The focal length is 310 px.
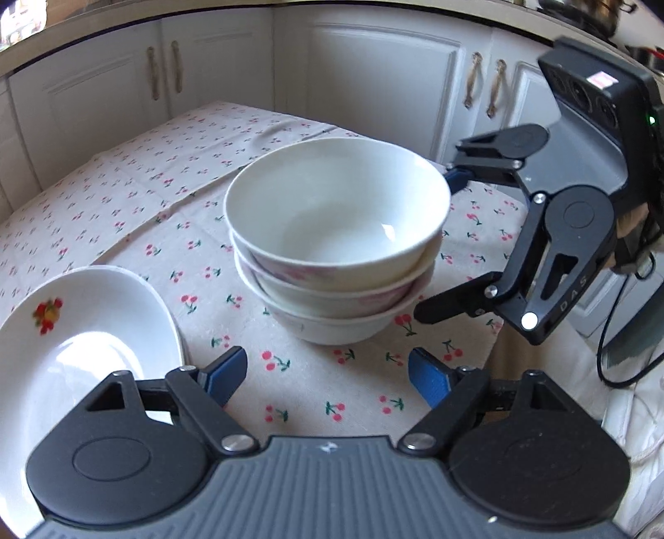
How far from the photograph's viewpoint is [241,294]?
0.207m

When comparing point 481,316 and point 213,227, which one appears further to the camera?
point 213,227

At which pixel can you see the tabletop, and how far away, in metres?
(125, 199), 0.291 metres

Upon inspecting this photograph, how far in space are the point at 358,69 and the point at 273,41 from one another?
316 millimetres

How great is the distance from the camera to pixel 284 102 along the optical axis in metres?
0.882

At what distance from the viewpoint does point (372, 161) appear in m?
0.180

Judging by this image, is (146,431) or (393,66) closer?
(146,431)

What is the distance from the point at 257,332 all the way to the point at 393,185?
12.2 centimetres

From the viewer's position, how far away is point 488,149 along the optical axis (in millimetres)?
191

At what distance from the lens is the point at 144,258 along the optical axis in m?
0.229

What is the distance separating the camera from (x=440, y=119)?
0.645m

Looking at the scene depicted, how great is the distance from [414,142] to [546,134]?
2.084 feet

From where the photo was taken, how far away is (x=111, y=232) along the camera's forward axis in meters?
0.254

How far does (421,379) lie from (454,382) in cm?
2.3

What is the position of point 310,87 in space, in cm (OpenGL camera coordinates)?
(-5.5, 56.7, -79.2)

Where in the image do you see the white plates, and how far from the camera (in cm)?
[83,344], 15.7 cm

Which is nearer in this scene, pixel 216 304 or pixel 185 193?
pixel 216 304

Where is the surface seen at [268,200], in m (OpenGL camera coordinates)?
(-0.035, 0.044, -0.170)

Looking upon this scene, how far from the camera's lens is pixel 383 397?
0.528ft
